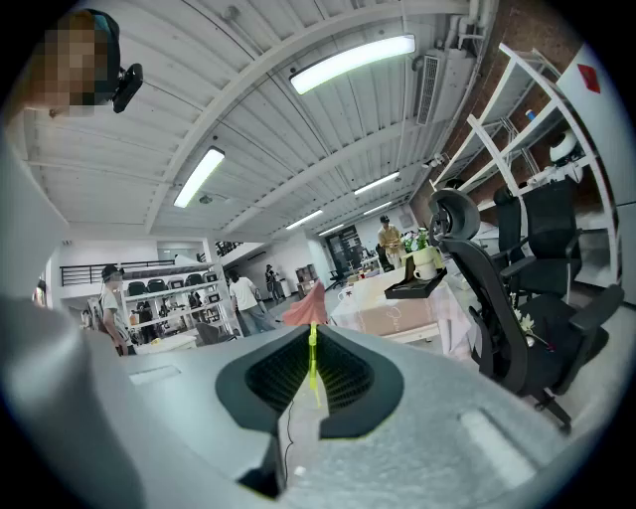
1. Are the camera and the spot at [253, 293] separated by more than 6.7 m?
no
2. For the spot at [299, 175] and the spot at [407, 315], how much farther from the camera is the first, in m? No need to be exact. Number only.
2.1
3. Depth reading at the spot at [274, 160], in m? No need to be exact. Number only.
2.2
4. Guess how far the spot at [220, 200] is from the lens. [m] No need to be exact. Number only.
2.6
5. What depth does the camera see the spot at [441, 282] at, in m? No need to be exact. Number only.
0.6
